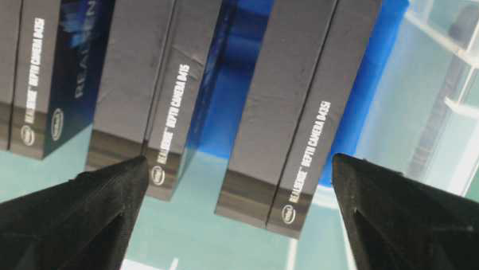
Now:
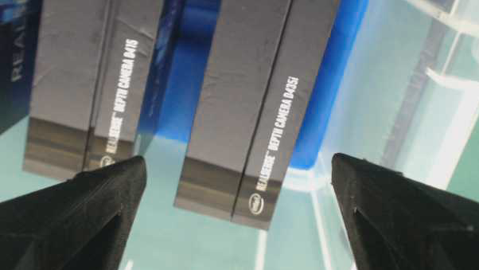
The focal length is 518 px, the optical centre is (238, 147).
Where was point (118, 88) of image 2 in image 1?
[171, 106]
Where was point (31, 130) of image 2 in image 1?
[93, 141]
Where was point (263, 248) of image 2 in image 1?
[294, 255]
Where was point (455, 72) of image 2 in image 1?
[468, 101]
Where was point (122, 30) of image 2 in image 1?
[176, 56]
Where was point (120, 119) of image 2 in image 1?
[171, 134]
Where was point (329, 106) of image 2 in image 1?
[358, 128]
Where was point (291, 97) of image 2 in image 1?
[323, 119]
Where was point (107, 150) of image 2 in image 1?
[158, 160]
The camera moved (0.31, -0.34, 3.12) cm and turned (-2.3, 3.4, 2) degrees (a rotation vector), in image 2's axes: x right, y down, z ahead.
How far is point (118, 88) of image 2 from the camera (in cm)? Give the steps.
In image 1: (171, 106)
Lens distortion: small
With the camera's turn undone = (171, 106) rotated by (2.3, -3.4, -2) degrees = (137, 87)
Shift in x = 137 - 118 = 19 px
Pixels from centre = 137 - 238 = -101 px
Depth = (focal length · move right - pixels from centre · move ahead) / shift = (518 · 0.31 - (-101) · 3.12) / 19 = (160.58 - (-315.12)) / 19 = 475.7 / 19 = 25.0 cm
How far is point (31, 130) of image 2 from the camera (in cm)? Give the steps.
In image 1: (93, 141)
Lens distortion: small
With the camera's turn undone = (93, 141) rotated by (2.3, -3.4, -2) degrees = (59, 126)
Shift in x = 59 - 31 = 28 px
Pixels from centre = 59 - 238 = -179 px
Depth = (focal length · move right - pixels from centre · move ahead) / shift = (518 · 0.31 - (-179) · 3.12) / 28 = (160.58 - (-558.48)) / 28 = 719.06 / 28 = 25.7 cm
